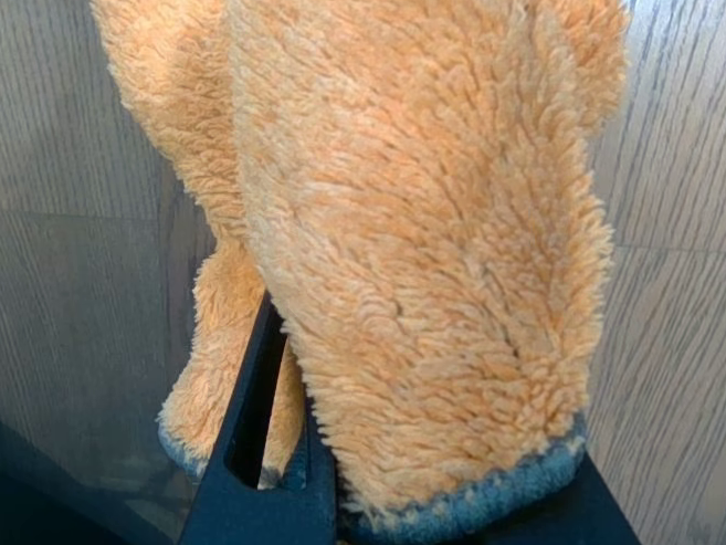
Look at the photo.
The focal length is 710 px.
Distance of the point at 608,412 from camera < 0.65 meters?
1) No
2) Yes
2
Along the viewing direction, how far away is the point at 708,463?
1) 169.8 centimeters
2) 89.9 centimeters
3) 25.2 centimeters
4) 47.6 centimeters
4
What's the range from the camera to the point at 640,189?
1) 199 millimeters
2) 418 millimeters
2
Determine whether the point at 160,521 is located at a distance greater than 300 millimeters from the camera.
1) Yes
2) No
1
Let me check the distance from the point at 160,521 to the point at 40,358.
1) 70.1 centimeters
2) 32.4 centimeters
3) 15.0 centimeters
3
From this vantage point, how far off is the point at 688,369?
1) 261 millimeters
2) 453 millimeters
2
